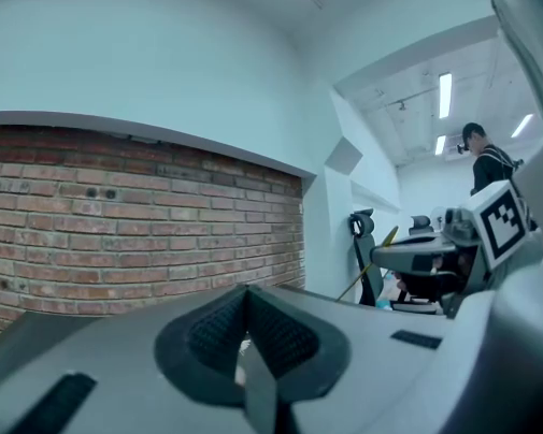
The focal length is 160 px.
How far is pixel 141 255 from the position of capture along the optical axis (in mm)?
463

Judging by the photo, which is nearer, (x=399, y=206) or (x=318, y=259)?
(x=318, y=259)

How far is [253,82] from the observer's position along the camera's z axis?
0.732 m

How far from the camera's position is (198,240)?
618 millimetres

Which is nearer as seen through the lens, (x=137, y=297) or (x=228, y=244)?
(x=137, y=297)

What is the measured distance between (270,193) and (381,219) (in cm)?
262.8

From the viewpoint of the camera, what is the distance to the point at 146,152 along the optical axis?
48.7cm

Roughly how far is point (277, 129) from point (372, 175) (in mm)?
1715

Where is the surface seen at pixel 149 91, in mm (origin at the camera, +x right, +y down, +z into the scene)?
(-418, -446, 382)

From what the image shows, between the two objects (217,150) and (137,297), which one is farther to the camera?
(217,150)

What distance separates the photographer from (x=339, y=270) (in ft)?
3.313

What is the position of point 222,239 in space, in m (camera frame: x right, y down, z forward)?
(-0.217, 0.100, 0.692)

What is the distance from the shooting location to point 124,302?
0.399m

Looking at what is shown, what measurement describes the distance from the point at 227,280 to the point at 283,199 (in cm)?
56.1

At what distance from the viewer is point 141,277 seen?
1.490ft

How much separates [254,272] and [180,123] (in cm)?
73.8

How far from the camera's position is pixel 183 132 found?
0.475 meters
